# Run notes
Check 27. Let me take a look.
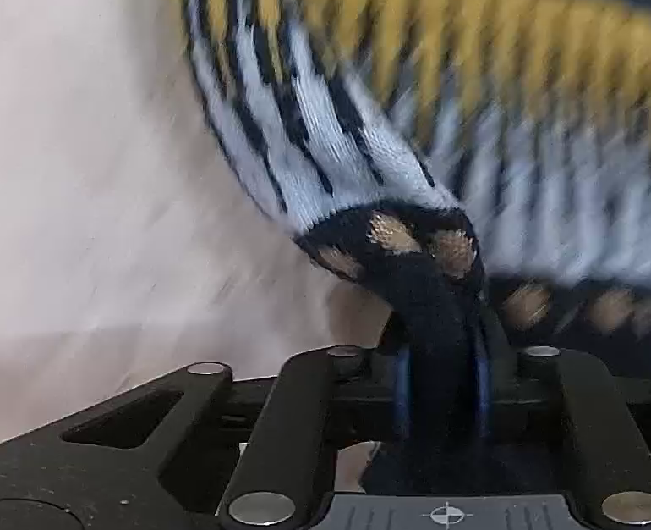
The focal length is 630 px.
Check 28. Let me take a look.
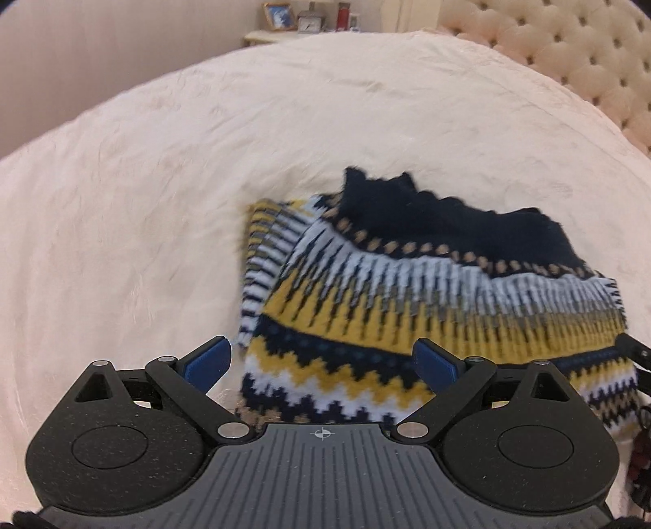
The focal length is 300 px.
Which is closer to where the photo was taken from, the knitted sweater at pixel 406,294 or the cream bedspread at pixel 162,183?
The knitted sweater.
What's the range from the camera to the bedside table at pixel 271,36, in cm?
97.9 cm.
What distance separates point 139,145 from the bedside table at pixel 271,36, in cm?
106.1 cm.
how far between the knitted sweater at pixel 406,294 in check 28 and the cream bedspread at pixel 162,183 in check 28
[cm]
26.5 cm.
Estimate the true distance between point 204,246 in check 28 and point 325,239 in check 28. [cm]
10.2 cm.
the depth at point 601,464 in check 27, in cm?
6.7 cm.
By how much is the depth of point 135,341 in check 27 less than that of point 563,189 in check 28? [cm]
20.2 cm.
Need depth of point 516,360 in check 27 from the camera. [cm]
10.6 cm.
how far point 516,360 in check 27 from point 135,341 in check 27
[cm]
9.6 cm.
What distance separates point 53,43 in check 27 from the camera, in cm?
13.4 cm.
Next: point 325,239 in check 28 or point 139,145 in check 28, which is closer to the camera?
Point 325,239 in check 28.
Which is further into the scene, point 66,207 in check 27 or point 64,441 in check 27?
Point 66,207 in check 27.
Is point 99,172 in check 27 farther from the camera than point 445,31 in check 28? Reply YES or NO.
NO.
